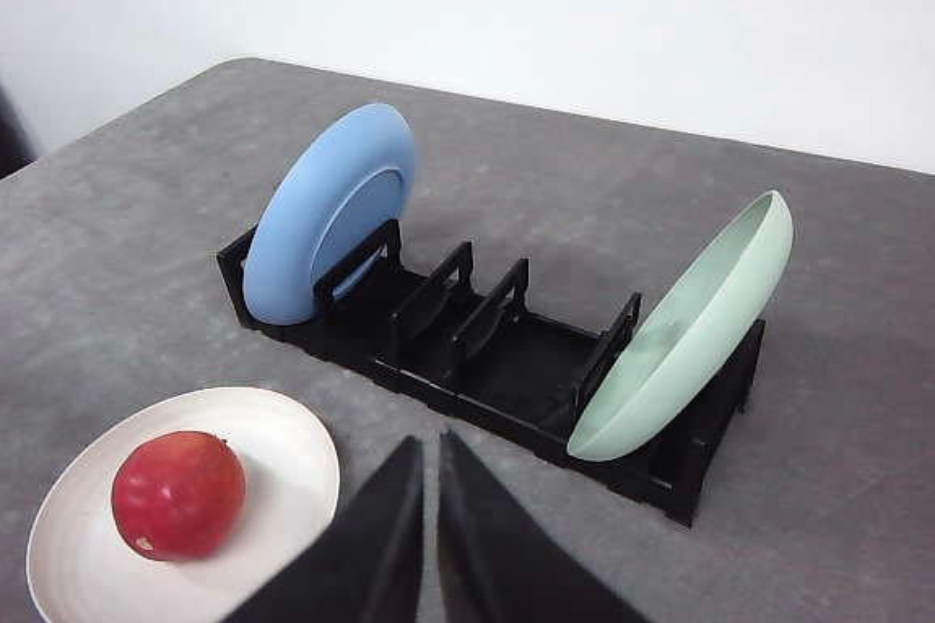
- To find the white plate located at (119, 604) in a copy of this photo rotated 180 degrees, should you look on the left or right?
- right
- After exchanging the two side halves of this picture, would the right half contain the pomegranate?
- yes
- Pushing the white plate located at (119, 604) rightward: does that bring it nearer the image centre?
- yes
